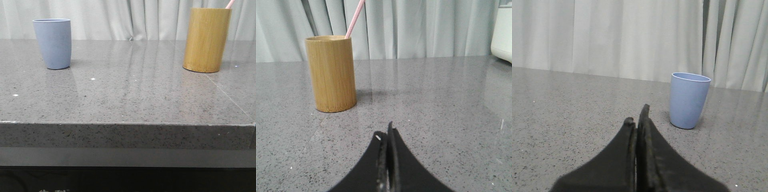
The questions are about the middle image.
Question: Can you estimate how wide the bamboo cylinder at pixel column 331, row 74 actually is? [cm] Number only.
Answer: 7.7

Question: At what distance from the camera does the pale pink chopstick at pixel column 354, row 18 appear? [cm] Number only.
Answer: 34.2

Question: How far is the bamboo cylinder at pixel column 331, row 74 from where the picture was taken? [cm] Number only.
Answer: 34.0

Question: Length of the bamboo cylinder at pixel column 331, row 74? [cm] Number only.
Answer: 15.1

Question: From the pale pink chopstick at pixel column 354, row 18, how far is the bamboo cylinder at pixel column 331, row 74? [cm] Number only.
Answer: 10.4

